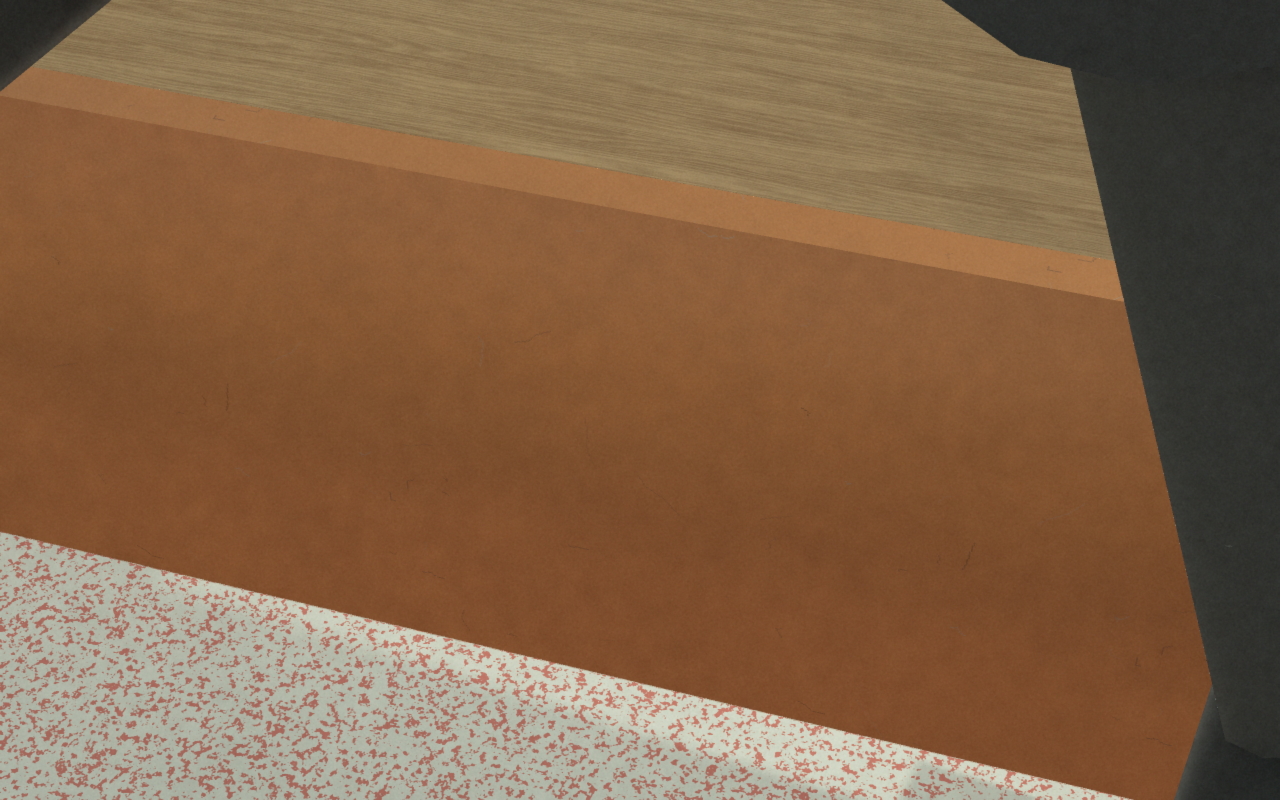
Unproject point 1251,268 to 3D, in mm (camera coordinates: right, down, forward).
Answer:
(114, -25, 382)

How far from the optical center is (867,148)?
2365mm

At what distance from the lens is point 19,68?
0.416 meters

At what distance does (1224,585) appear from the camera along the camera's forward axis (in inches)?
17.40

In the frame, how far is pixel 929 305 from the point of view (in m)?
0.677

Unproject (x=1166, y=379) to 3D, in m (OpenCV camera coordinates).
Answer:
(0.108, -0.004, 0.418)

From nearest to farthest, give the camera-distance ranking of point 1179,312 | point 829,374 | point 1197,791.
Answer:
point 1179,312 → point 1197,791 → point 829,374

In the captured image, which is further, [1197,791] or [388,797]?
[388,797]

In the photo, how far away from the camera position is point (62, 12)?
16.05 inches

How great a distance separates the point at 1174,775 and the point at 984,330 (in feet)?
0.740

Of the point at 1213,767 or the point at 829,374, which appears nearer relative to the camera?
the point at 1213,767

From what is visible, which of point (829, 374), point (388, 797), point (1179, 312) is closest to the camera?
point (1179, 312)

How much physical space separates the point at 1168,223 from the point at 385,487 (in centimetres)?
48.4

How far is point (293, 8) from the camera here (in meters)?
2.596

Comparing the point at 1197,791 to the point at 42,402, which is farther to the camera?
the point at 42,402

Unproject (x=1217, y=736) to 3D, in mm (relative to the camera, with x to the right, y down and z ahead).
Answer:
(139, 81, 492)

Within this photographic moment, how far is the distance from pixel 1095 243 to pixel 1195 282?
6.193 feet

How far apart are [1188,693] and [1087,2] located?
18.55 inches

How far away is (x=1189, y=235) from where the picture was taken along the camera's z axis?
38.6cm

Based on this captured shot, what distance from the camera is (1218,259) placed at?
0.385 m

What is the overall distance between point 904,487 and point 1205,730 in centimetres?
23.7

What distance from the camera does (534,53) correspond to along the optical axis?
8.255 ft
